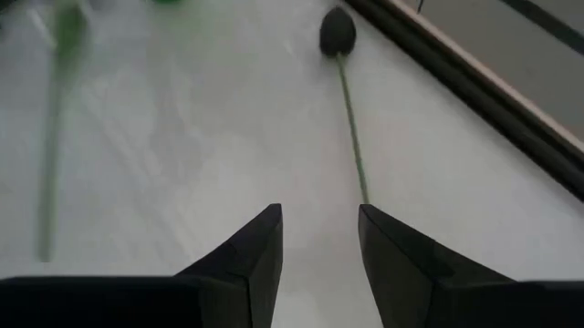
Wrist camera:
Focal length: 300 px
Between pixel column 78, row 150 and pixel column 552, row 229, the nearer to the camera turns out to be pixel column 552, row 229.
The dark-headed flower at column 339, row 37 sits ten inches from the camera.
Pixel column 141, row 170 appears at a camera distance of eleven inches.
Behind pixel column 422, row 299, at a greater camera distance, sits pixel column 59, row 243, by eight inches.
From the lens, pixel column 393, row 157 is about ten inches away.
